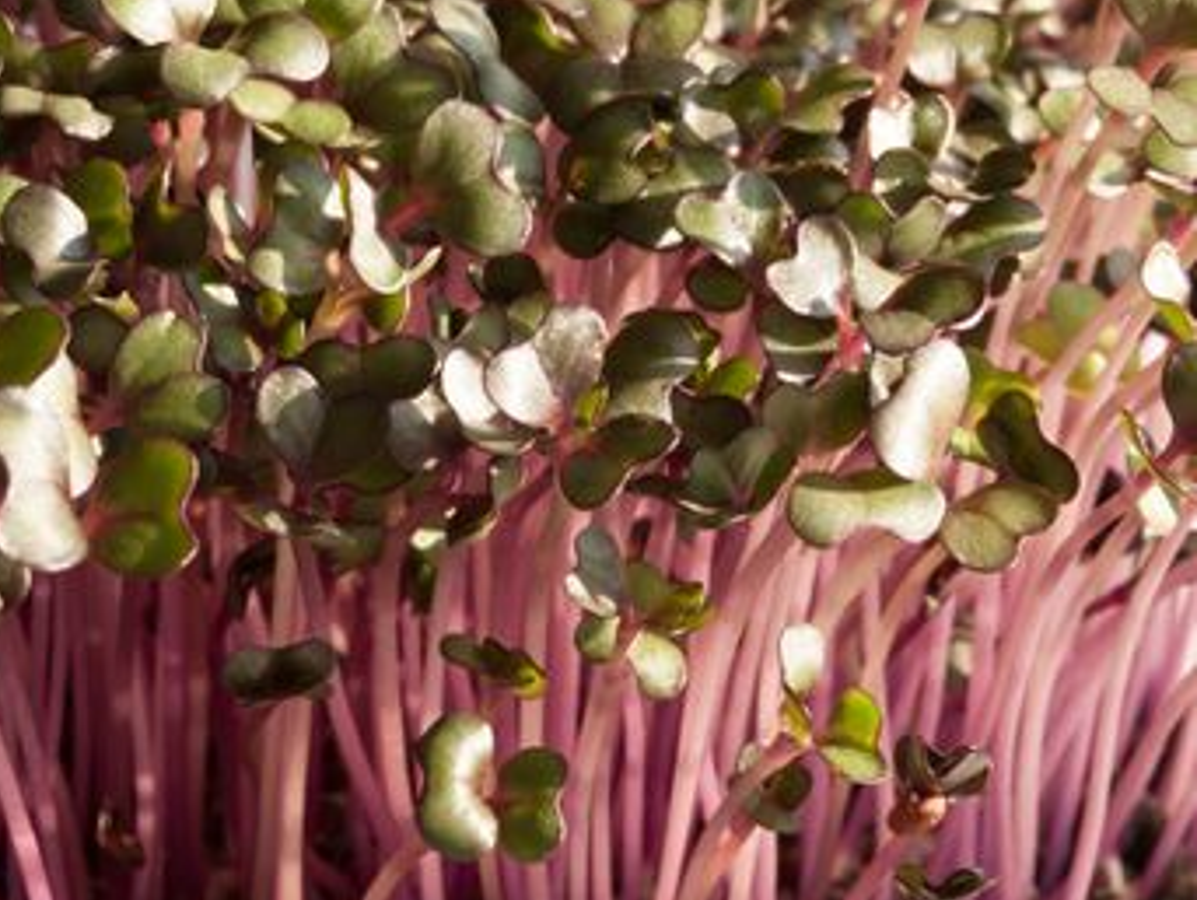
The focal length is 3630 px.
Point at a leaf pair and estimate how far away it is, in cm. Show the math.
Position in the image: (488, 793)
Edges: (418, 751), (561, 838)
Size in the image = sqrt((561 - 418)^2 + (838 - 751)^2) = 167 px
Physical size: about 1.3 cm
Depth = focal length * physical size / size in the image = 3630 * 1.3 / 167 = 28.3 cm
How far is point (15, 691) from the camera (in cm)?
31.7
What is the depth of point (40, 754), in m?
0.323
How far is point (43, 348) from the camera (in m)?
0.273
